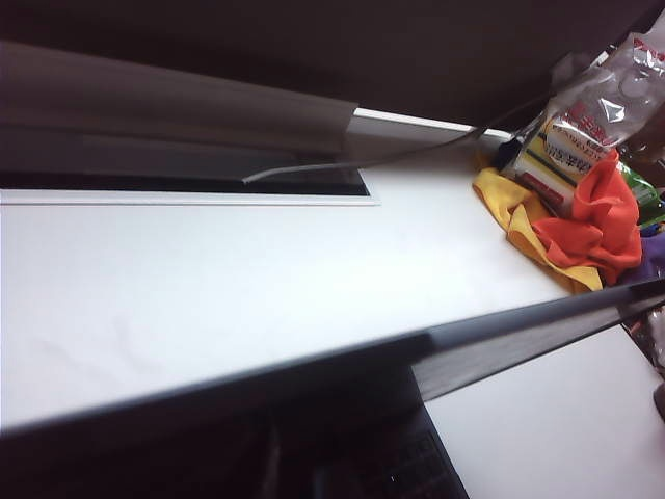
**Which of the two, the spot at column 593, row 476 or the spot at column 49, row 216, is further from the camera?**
the spot at column 593, row 476

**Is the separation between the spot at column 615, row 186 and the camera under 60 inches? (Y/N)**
Y

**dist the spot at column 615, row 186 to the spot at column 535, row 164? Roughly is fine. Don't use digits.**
five inches

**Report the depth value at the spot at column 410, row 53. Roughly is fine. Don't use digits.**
twenty-three inches

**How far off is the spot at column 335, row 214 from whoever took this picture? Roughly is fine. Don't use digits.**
twenty inches

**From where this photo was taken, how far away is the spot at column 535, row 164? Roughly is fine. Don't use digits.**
twenty-eight inches

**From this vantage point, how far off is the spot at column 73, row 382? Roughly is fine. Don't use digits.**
twelve inches

